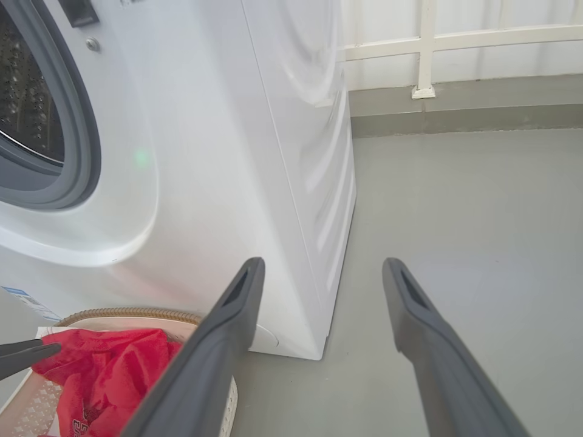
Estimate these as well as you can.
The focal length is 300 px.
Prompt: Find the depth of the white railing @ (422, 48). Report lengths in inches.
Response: It's 29.5 inches away.

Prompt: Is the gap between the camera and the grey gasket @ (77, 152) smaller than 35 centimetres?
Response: Yep.

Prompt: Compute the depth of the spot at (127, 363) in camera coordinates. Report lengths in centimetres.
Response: The camera is 35.7 centimetres from the spot at (127, 363).

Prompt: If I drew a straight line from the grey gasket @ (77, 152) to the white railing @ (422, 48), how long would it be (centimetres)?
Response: ~81.9 centimetres

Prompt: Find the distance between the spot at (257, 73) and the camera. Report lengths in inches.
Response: The spot at (257, 73) sits about 8.2 inches away.

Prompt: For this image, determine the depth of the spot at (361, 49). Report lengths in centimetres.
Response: I'd say 78.8 centimetres.

